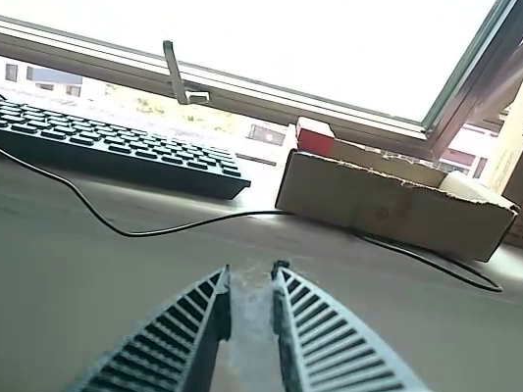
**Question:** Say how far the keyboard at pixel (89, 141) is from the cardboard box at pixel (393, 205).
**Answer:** about 9.3 in

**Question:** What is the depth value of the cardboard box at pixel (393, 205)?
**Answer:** about 13.7 in

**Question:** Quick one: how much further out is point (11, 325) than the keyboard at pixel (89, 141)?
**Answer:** about 2.4 in

